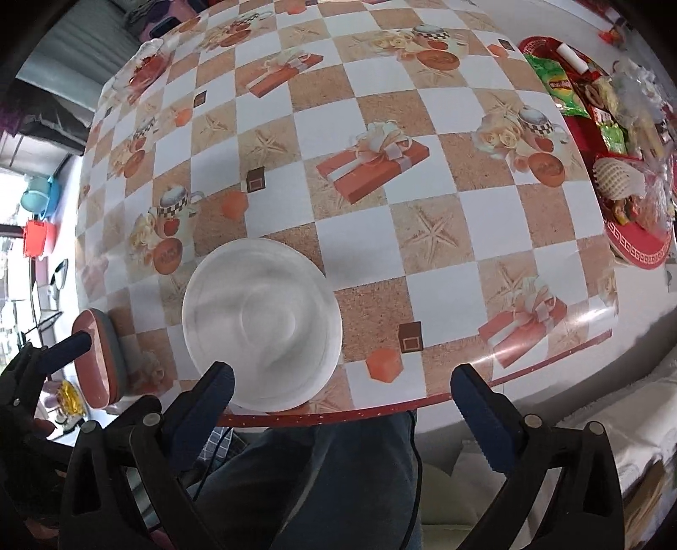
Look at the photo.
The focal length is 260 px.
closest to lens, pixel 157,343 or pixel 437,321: pixel 437,321
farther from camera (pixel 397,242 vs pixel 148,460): pixel 397,242
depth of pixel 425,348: 213 mm
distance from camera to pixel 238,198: 235 mm
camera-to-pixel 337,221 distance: 222 mm
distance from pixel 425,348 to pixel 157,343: 299 mm
